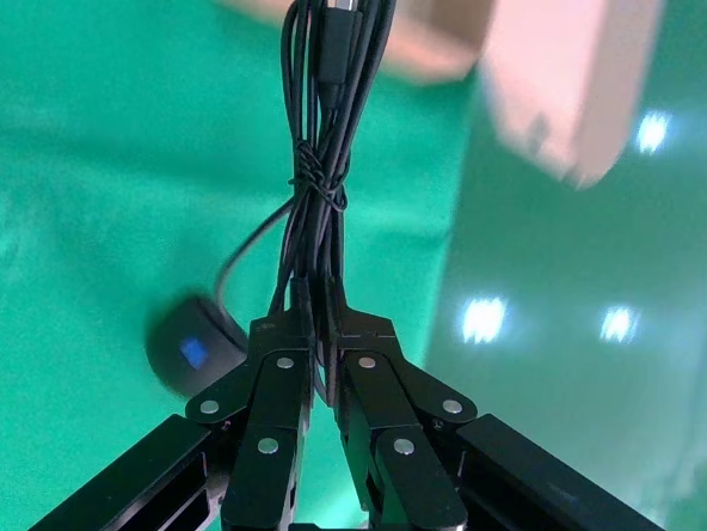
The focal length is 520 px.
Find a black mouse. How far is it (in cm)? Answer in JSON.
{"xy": [196, 340], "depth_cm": 34.8}
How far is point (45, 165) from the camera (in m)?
0.292
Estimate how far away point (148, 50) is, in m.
0.303
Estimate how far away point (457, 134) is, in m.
0.411
